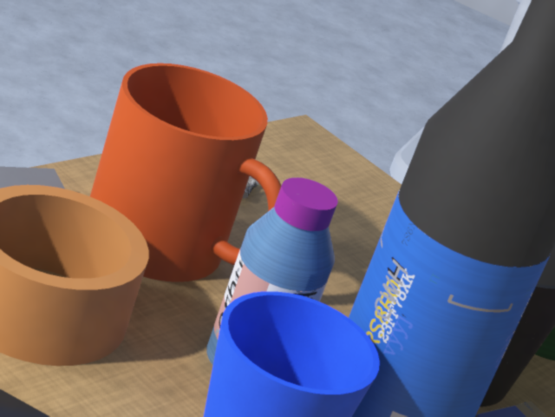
[INFO] the mug at 182,166 depth value: 81 cm
[INFO] depth reading for point 497,145: 64 cm
[INFO] which farther point 59,322 vs point 389,197: Point 389,197
[INFO] viewer distance to point 257,343: 71 cm
[INFO] point 340,109 behind point 271,124 (depth): 194 cm
[INFO] est. distance the mug at 182,166 to point 257,343: 14 cm
